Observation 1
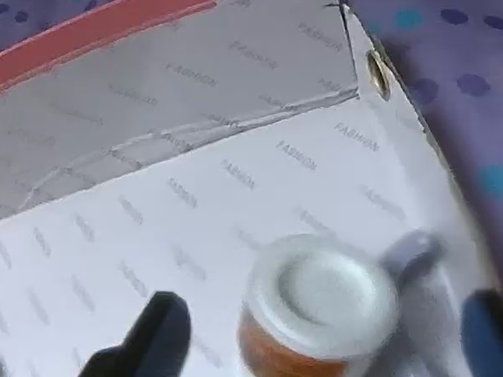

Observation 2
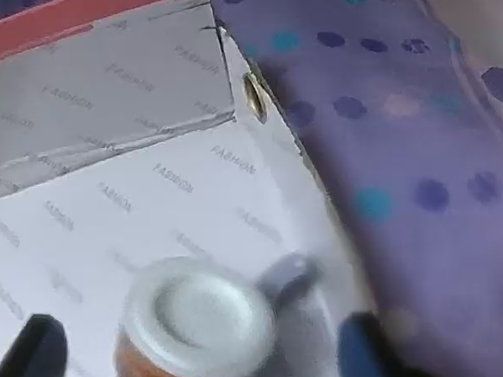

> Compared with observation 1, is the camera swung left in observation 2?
No.
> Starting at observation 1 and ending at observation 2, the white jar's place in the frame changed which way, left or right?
Left.
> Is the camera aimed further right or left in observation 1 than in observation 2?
Left.
